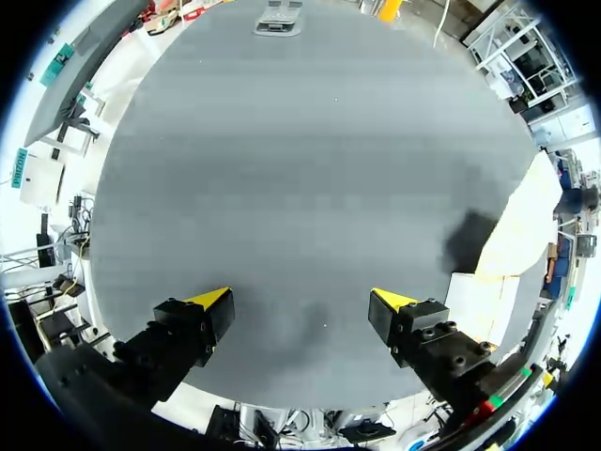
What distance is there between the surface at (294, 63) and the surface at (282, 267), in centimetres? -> 25.1 cm
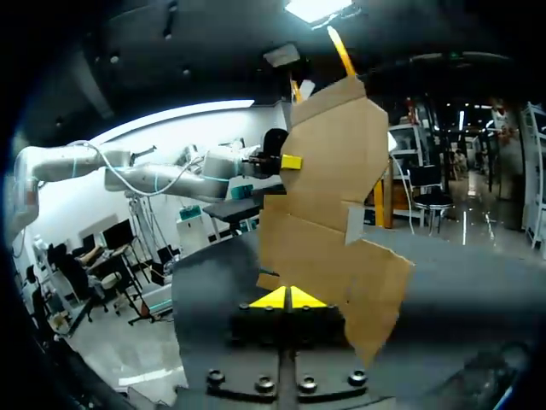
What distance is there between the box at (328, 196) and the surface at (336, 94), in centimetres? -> 15.8 cm
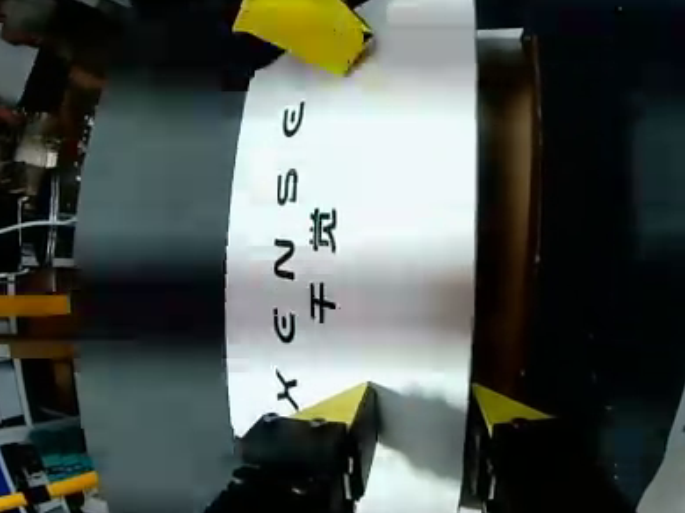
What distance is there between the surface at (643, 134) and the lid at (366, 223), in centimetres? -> 12.9 cm
